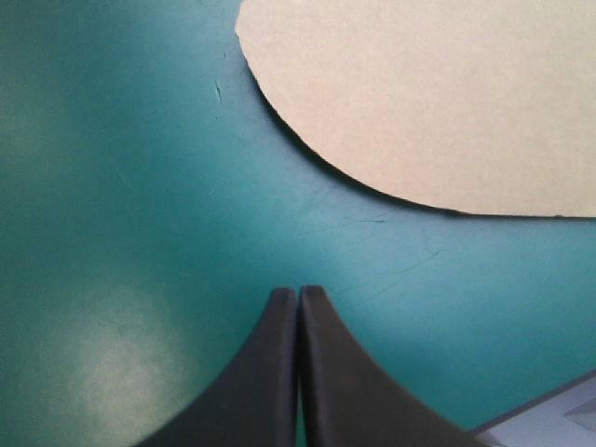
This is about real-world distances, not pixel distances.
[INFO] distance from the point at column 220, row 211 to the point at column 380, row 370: 0.121 m
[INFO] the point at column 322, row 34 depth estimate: 0.199 m
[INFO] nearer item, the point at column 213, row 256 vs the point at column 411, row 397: the point at column 411, row 397
